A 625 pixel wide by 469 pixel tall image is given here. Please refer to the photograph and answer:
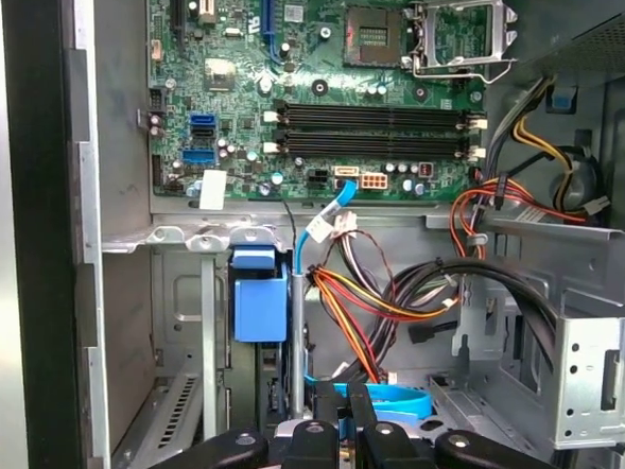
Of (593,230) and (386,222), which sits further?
(386,222)

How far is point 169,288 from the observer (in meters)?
0.322

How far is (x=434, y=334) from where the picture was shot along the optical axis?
1.128 ft

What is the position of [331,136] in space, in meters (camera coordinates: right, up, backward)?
(0.014, 0.071, -0.306)

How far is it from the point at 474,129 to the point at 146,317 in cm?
28.1

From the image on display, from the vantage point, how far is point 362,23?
30.4cm

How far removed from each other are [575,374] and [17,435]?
22.9cm

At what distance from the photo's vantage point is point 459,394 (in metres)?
0.331

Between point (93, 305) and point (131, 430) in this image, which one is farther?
point (131, 430)

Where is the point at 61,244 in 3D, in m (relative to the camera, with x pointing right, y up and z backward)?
(-0.090, -0.004, -0.148)

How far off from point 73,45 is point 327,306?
19.2 centimetres

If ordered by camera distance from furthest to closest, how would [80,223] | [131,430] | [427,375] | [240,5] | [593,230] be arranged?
[427,375] → [240,5] → [131,430] → [593,230] → [80,223]

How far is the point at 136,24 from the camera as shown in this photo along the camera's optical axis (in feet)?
0.901

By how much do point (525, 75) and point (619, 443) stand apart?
0.244 metres

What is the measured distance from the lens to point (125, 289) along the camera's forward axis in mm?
260

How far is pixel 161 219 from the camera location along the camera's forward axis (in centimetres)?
31.4

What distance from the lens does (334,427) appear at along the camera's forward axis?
0.407 ft

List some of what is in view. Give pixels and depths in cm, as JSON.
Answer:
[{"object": "motherboard", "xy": [323, 83], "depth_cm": 30.6}]
